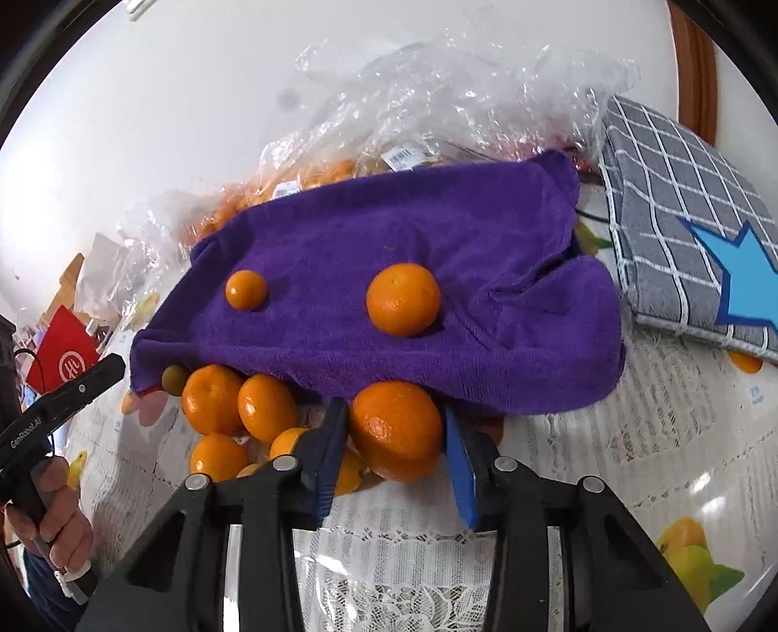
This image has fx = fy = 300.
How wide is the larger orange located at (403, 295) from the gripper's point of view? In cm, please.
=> 3.9 cm
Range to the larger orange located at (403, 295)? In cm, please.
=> 14.8 cm
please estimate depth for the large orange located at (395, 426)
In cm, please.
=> 10.1 cm
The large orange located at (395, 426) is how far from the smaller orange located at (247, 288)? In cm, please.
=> 16.6 cm
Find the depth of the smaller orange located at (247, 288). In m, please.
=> 0.206 m
